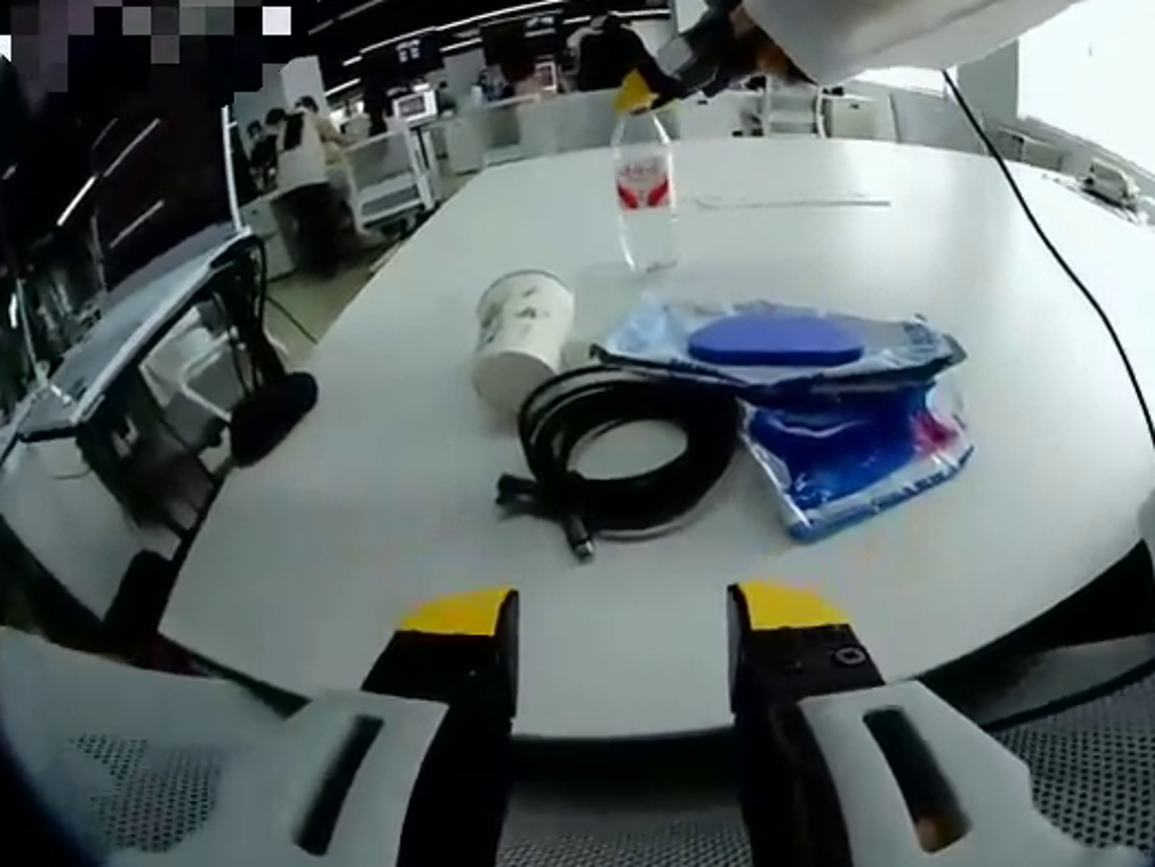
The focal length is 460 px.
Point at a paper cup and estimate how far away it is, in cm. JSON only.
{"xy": [526, 307], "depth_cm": 28.0}
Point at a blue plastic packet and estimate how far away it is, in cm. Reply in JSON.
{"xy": [841, 460], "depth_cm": 22.0}
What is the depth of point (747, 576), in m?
0.188
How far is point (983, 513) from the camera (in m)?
0.185
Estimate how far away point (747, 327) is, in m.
0.286
